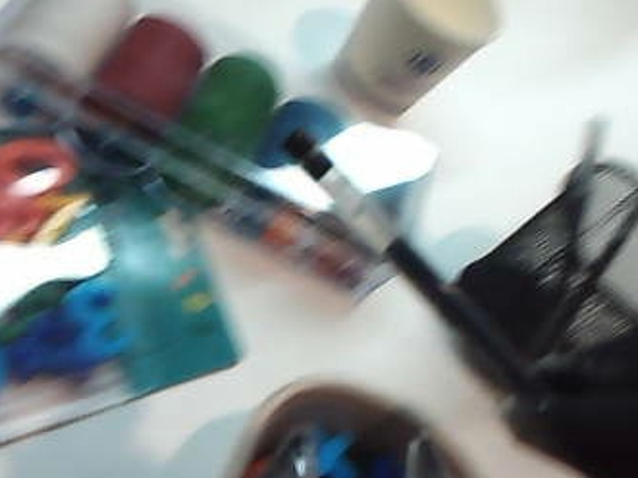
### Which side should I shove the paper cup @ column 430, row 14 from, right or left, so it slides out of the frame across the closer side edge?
Left

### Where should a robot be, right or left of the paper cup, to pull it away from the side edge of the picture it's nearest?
Left

